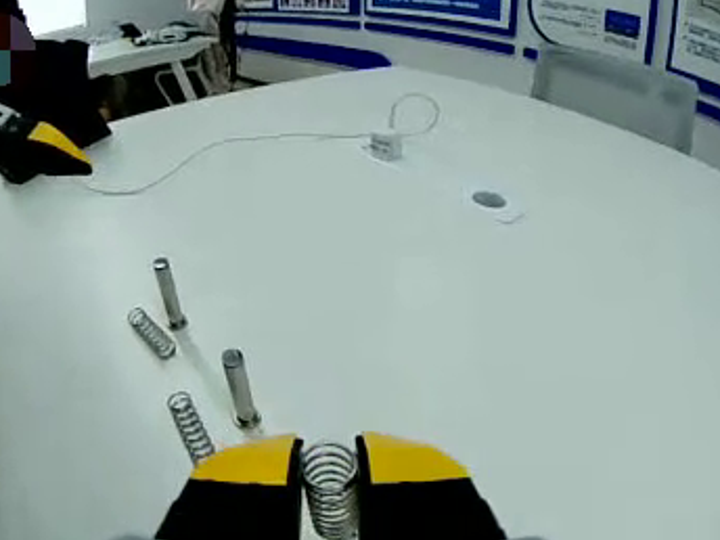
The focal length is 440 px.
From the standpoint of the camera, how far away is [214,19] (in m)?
2.26

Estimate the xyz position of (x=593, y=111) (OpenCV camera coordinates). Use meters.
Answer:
(0.572, -0.366, 0.912)

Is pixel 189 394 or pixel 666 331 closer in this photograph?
pixel 189 394

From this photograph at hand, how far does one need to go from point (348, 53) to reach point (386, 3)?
56.7 centimetres

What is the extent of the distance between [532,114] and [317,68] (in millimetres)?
2935

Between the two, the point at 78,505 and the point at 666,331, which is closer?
the point at 78,505

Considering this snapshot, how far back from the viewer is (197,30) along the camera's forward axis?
206.3 centimetres

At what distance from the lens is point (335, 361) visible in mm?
299

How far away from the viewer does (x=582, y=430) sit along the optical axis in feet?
0.81

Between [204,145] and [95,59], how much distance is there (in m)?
1.80

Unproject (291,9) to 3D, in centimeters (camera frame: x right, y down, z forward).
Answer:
(-55.9, -221.3, 326.0)

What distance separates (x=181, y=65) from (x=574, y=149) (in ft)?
6.62

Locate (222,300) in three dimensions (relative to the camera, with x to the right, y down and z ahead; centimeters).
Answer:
(-11.1, 2.6, 34.6)

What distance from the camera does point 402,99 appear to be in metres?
0.87

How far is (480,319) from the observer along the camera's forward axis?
337 millimetres

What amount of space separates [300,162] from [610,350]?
0.45 metres

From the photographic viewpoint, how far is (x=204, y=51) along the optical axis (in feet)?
7.37

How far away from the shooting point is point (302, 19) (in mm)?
3225

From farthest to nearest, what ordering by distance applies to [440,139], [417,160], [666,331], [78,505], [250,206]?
[440,139] → [417,160] → [250,206] → [666,331] → [78,505]

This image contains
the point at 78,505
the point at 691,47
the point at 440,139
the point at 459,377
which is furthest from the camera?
the point at 691,47

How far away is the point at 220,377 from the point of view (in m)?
0.28

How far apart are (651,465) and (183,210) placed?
0.50m

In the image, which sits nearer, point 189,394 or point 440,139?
point 189,394
